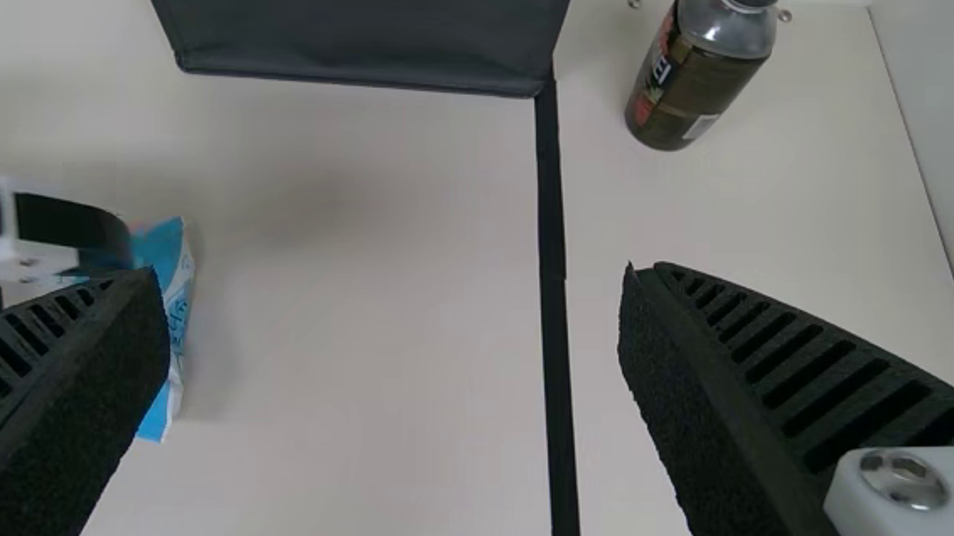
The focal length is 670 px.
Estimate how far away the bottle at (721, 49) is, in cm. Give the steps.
Real size ≈ 7.1 cm
Endpoints: (664, 20), (758, 69)
Apparent size = √((758 − 664)² + (69 − 20)²) = 106 px
Distance from the camera = focal length × real size / apparent size = 670 × 7.1 / 106 = 44.9 cm
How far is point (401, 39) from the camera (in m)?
0.500
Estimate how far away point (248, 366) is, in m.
0.432
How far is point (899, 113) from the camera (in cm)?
56.3
